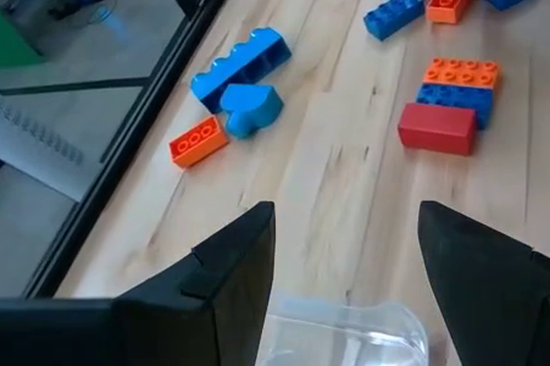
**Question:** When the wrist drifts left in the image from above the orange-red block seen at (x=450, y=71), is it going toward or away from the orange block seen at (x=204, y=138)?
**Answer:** Toward.

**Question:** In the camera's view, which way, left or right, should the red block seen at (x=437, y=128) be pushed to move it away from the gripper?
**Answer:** Right.

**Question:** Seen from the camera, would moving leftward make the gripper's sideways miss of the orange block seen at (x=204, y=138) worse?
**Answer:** No.

